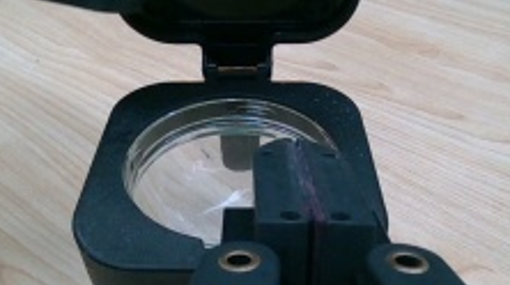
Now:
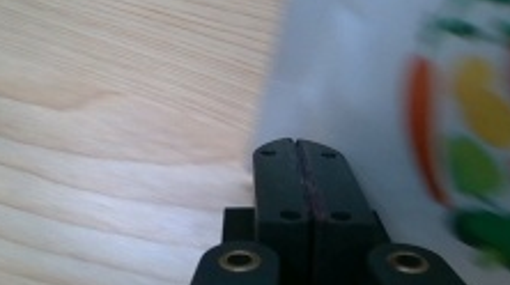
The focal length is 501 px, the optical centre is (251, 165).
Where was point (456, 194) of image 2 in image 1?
out of view
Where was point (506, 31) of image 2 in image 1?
out of view
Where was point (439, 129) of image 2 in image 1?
out of view
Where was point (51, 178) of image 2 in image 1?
out of view
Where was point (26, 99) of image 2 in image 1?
hidden
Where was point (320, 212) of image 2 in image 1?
on the gripper
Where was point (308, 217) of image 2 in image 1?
on the gripper
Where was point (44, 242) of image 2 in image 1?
out of view
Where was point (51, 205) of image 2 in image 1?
out of view
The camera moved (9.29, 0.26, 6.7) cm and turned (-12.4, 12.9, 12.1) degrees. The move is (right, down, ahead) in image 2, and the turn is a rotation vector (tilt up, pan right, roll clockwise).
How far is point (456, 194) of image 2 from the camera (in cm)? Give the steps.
In image 1: out of view, so can't triangulate
Depth ≈ 7.5 cm
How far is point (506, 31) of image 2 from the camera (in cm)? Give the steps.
In image 1: out of view, so can't triangulate
Depth ≈ 5.8 cm
